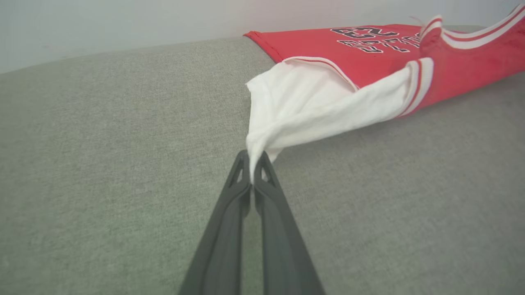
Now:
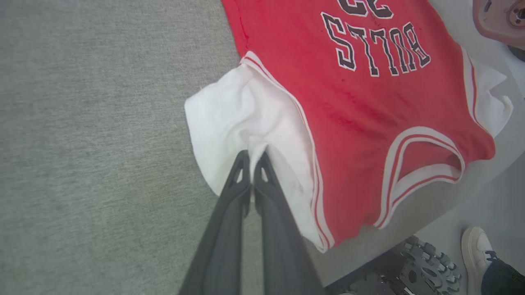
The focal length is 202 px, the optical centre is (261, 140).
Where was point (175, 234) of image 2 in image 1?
out of view
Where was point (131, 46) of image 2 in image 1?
hidden
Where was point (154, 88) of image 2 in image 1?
[329, 284]
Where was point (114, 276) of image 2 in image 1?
out of view
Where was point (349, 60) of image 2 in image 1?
moved
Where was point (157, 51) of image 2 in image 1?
[318, 229]
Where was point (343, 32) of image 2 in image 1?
moved
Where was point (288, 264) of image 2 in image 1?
on the gripper
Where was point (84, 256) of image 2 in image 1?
out of view
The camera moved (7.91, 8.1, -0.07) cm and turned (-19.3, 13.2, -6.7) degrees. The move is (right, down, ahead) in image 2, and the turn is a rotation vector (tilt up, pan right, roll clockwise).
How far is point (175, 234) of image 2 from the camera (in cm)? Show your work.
Match in image 1: out of view, so can't triangulate
Depth by eye: about 13.4 cm
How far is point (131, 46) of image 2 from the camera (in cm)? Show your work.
Match in image 1: hidden, so can't triangulate
Depth by eye: about 14.5 cm
